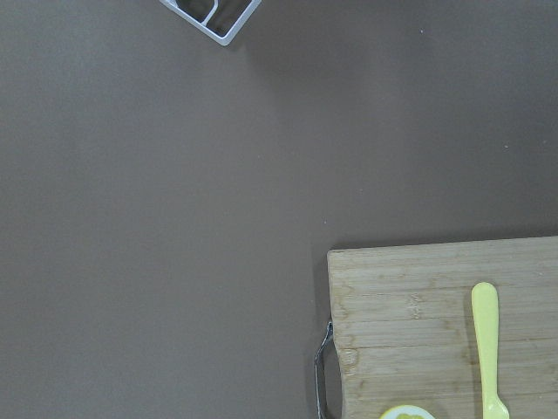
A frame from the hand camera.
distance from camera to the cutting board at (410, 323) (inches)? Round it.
14 inches.
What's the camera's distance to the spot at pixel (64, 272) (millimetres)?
384 millimetres.
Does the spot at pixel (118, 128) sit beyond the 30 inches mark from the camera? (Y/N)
N.
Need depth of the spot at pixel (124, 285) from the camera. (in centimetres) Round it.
38 centimetres.
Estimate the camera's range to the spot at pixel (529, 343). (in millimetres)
346 millimetres.
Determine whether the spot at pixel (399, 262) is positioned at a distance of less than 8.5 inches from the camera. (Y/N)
N.
